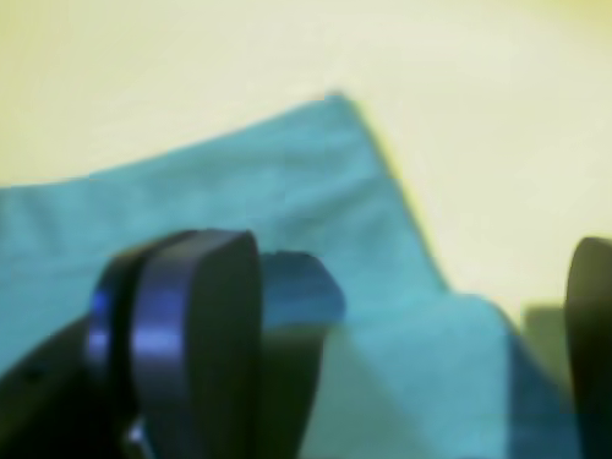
Q: Range to the surface at (524, 334)?
A: The depth is 13.3 centimeters.
Q: Find the distance between the surface at (415, 214) and the camera.
A: 14.2 centimeters.
Q: What is the distance between the camera and the surface at (272, 180)?
A: I'd estimate 14.8 centimeters.
